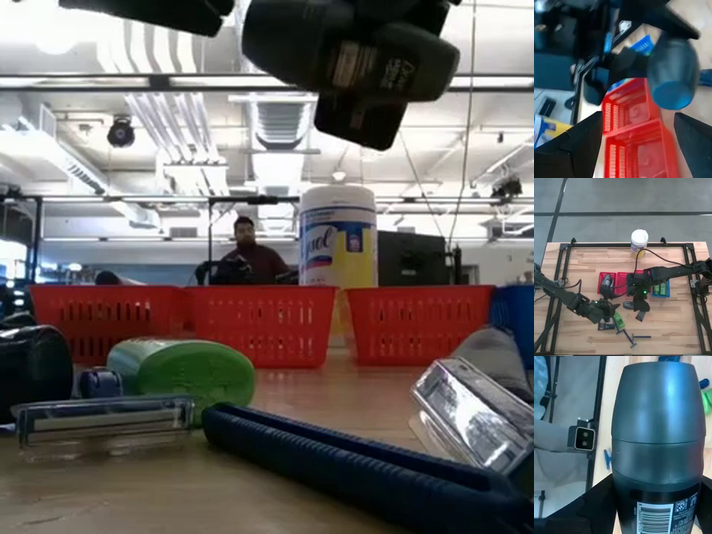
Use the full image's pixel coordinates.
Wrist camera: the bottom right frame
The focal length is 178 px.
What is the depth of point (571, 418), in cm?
174.8
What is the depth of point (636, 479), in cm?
7.5
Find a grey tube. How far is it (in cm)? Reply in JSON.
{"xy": [657, 449], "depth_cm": 7.0}
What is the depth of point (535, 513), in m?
2.02
